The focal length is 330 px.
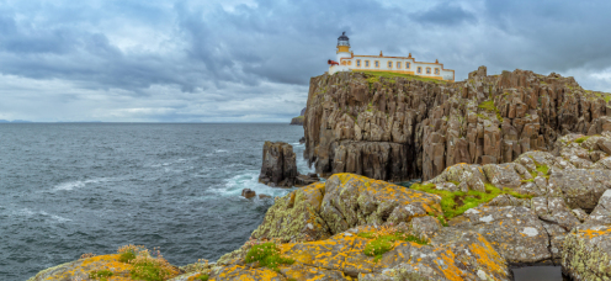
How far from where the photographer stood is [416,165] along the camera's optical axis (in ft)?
223

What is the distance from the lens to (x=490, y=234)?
11.6 m

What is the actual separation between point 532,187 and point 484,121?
38.7 m

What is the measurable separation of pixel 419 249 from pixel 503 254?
15.1 feet

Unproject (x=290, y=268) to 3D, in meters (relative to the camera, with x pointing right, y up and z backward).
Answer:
(-0.39, -3.40, -8.77)

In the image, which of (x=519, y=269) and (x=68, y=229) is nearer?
(x=519, y=269)

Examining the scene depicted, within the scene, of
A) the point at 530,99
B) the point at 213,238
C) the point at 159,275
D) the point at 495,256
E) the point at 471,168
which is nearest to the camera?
the point at 495,256

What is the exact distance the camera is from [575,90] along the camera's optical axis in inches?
2329

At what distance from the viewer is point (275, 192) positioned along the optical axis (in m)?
55.7

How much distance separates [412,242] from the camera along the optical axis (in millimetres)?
9758

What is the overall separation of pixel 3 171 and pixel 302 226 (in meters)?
89.2

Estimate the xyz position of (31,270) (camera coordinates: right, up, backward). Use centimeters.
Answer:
(-2477, -1186, -3120)

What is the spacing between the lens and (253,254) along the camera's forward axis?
934cm

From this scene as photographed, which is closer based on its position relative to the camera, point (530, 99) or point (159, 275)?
point (159, 275)

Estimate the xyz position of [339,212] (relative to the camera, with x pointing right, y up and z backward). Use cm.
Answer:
(156, -329, -1497)

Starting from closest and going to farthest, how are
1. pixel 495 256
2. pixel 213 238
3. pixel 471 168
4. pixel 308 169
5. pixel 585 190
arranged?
pixel 495 256 → pixel 585 190 → pixel 471 168 → pixel 213 238 → pixel 308 169

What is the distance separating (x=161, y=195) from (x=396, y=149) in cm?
4424

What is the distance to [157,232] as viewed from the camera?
130ft

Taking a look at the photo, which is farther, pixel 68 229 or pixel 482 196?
pixel 68 229

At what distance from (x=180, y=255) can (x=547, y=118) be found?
56993mm

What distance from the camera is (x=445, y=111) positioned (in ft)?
192

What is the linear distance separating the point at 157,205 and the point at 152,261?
4262cm

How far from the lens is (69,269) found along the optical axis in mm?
11086
